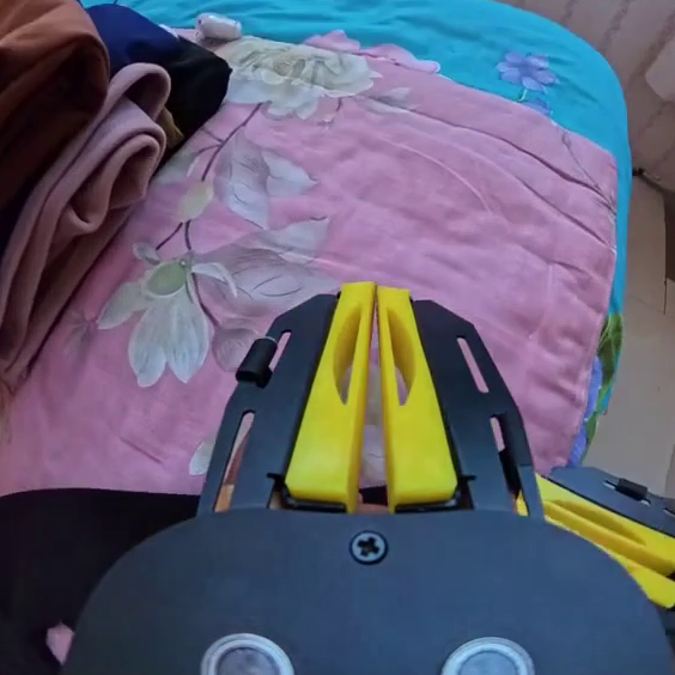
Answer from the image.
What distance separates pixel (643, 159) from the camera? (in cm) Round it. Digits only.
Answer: 71
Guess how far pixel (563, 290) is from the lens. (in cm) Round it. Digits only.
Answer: 18
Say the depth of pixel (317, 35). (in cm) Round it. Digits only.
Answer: 25
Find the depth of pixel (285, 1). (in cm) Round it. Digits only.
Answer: 27
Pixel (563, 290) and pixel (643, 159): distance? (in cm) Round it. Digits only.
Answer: 115
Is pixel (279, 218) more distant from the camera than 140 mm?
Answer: yep
